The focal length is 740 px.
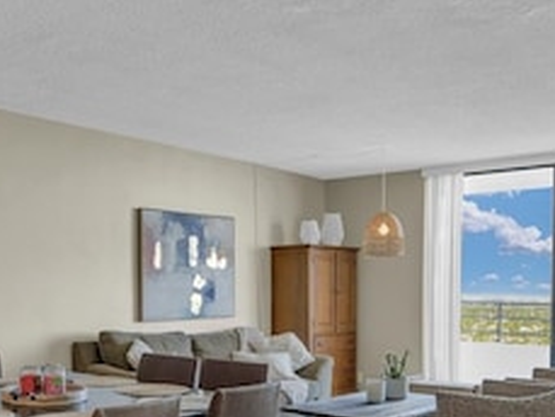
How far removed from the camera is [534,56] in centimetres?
437

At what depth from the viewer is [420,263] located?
26.5 feet

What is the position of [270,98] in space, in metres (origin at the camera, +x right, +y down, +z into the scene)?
(-0.08, -0.70, 5.04)

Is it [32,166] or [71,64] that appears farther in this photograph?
[32,166]

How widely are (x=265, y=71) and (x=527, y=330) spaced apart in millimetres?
5455

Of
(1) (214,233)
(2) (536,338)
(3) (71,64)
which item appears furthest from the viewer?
(2) (536,338)

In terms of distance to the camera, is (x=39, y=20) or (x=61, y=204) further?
(x=61, y=204)

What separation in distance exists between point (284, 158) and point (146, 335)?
2345mm

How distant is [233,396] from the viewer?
285cm

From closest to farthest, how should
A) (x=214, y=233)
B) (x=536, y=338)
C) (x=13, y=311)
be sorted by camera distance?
(x=13, y=311) < (x=214, y=233) < (x=536, y=338)

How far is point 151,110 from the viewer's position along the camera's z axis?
17.3ft

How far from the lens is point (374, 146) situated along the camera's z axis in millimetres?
6802

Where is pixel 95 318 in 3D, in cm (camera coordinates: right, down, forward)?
(-147, 88, 576)

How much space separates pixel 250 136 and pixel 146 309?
1.68 m

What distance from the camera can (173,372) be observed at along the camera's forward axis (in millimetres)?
4023

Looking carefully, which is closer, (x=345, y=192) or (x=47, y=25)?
(x=47, y=25)

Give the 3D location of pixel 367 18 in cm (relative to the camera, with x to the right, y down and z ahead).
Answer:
(38, -85, 366)

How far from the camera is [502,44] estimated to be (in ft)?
13.6

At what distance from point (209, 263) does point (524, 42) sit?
3668 mm

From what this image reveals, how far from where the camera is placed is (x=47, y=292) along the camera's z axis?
17.6ft

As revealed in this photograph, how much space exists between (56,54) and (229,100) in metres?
1.40

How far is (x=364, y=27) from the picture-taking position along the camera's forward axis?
3785mm

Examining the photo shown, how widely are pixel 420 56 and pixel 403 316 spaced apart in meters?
4.37
